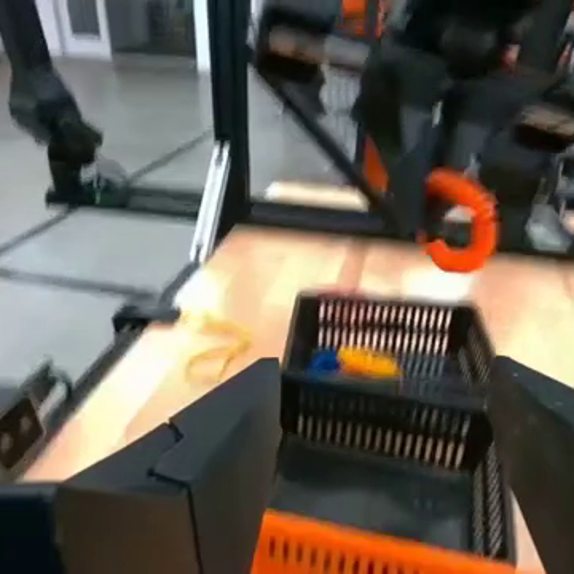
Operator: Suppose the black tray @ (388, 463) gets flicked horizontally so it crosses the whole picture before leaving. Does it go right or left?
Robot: Left
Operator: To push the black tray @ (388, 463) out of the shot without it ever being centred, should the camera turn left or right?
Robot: Left
